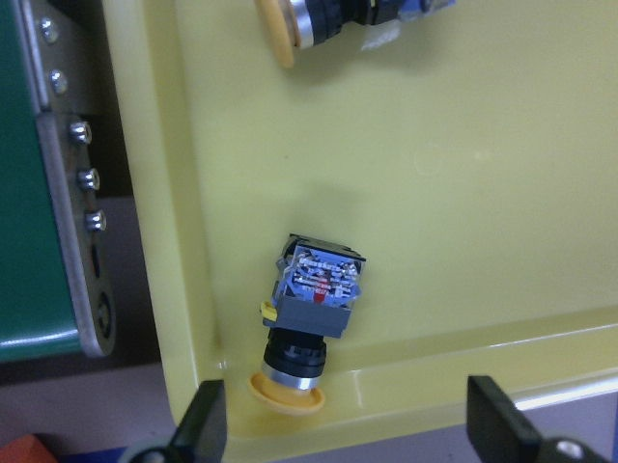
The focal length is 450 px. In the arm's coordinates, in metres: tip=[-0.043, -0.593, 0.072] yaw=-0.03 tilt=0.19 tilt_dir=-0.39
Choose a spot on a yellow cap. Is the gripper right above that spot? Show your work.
Yellow cap: at (288, 400)
Where the gripper would land: (319, 344)
Error right in the picture ≈ -0.013 m
Error up in the picture ≈ -0.035 m
Picture right, in the arm's axes = (cos(yaw), sin(yaw)) = (cos(-0.03), sin(-0.03)) = (1.000, -0.030)
Picture up, in the arm's axes = (-sin(yaw), cos(yaw)) = (0.030, 1.000)
Move = error right × picture right + error up × picture up = -0.013 × (1.000, -0.030) + (-0.035) × (0.030, 1.000) = (-0.014, -0.035) m
Goal = tip + move = (-0.043, -0.593) + (-0.014, -0.035) = (-0.057, -0.628) m
Length of the move = √((-0.014)² + (-0.035)²) = 0.038 m
Lined up (within 0.02 m)? 0.038 ≥ 0.02, so no
